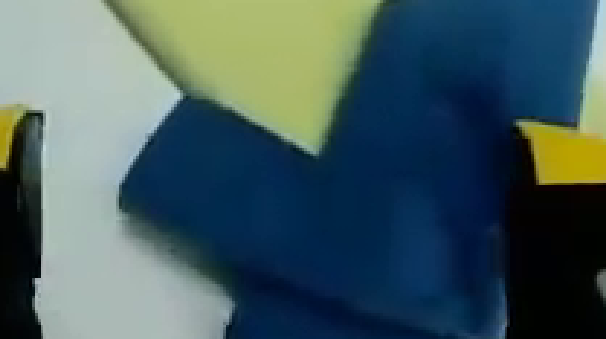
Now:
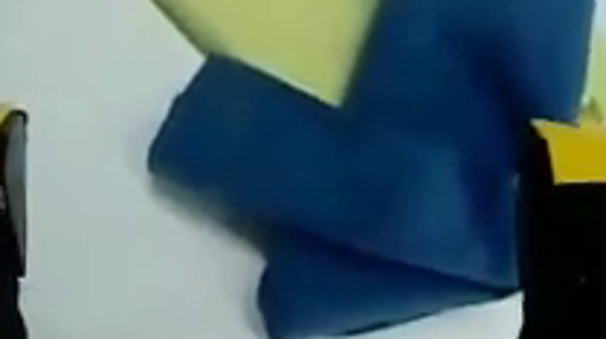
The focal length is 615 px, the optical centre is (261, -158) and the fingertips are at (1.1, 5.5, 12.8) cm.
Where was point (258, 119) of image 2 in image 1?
[233, 161]
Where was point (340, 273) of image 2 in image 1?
[308, 323]
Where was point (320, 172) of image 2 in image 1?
[294, 218]
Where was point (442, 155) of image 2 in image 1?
[421, 202]
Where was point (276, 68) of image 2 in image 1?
[254, 111]
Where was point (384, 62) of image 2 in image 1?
[366, 107]
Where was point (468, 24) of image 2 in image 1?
[456, 68]
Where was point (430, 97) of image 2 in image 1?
[413, 143]
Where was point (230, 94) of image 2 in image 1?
[205, 134]
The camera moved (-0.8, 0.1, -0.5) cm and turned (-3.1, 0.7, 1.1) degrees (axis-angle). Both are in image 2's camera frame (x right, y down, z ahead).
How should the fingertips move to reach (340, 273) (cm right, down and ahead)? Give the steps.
In image 1: (308, 323)
Lens distortion: too large to triangulate
Depth ≈ 13.8 cm
Right of the camera ≈ 2.2 cm
Down from the camera ≈ 11.9 cm
From the fingertips = (right, down, depth) − fingertips = (2.2, 11.9, 13.8) − (1.1, 5.5, 12.8) = (1.1, 6.4, 1.0) cm
Would the fingertips close on that exact spot? no
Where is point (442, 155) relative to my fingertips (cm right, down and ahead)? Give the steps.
In image 1: (421, 202)
Lens distortion: significant, but it mostly cancels in the depth
Without the rotation = (421, 202) rotated by (3.1, -0.7, -1.1) degrees = (415, 155)
Shift in x = 415 − 442 = -27 px
Pixels from centre = 415 − 261 = 154 px
Depth = (focal length × move right − pixels from centre × move ahead) ÷ shift = (615 × (-0.8) − 154 × (-0.5)) ÷ (-27) = (-492 − (-77)) ÷ (-27) = -415 ÷ (-27) = 15.4 cm
Right of the camera ≈ 5.2 cm
Down from the camera ≈ 8.9 cm
From the fingertips = (right, down, depth) − fingertips = (5.2, 8.9, 15.4) − (1.1, 5.5, 12.8) = (4.1, 3.4, 2.6) cm
Would the fingertips close on that exact spot? no
